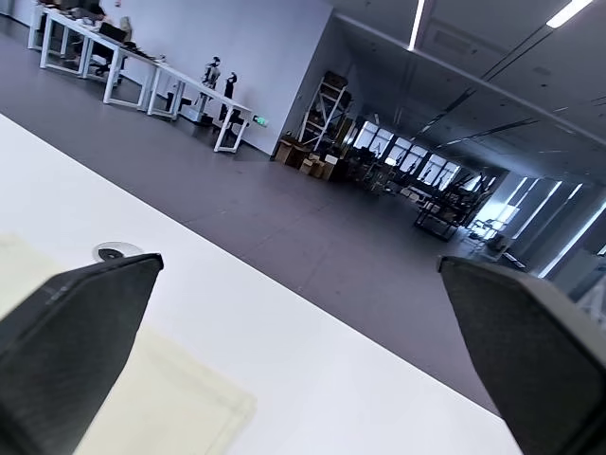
How far apart, point to point, are the point at x=18, y=227 and the point at x=10, y=368 (centimeters)? -> ~40.1 cm
State how much farther from the camera the point at x=310, y=313 is than the point at x=81, y=285. [centimeters] -> ~35.9 cm
Tell me which of the point at x=10, y=125 and the point at x=30, y=282 sits nearer to the lens. -> the point at x=30, y=282
Need depth of the point at x=88, y=276 from the camera. [centimeters] -> ~6.5 cm
I'd like the distance from the camera to the point at x=10, y=368. [centimeters] -> ~4.3 cm
